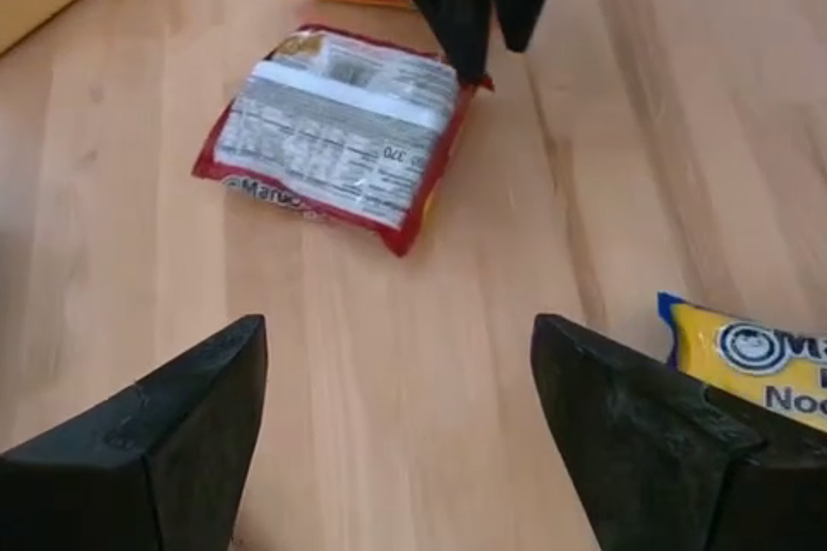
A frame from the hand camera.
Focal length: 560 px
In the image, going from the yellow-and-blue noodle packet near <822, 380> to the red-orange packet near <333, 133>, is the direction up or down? up
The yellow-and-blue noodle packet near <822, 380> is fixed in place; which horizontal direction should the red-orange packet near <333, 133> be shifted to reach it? right
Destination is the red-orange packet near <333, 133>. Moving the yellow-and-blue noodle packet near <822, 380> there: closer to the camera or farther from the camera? farther
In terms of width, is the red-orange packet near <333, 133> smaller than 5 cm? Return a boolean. False
